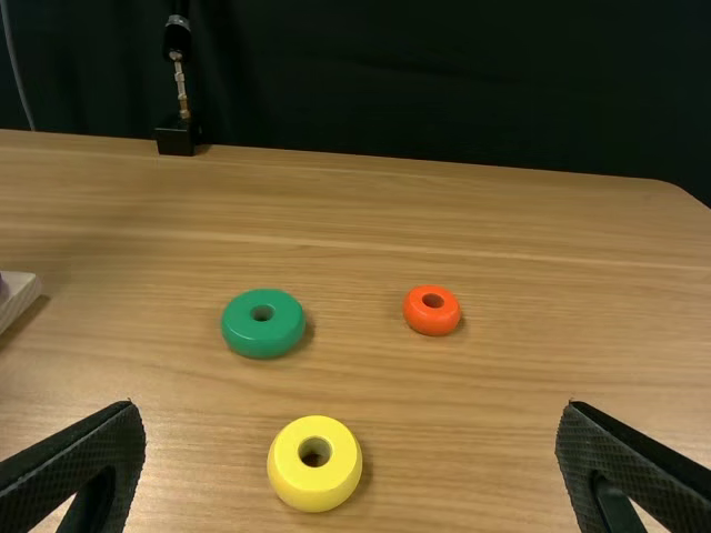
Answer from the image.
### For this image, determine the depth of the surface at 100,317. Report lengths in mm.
318 millimeters.

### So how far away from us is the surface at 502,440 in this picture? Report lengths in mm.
259 millimeters.

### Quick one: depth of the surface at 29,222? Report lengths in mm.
412 millimeters.

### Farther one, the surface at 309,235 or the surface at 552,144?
The surface at 552,144.

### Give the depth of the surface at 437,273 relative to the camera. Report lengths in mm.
391 millimeters.

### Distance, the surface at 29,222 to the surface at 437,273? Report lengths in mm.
392 millimeters.

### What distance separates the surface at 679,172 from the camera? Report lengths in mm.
707 millimeters.

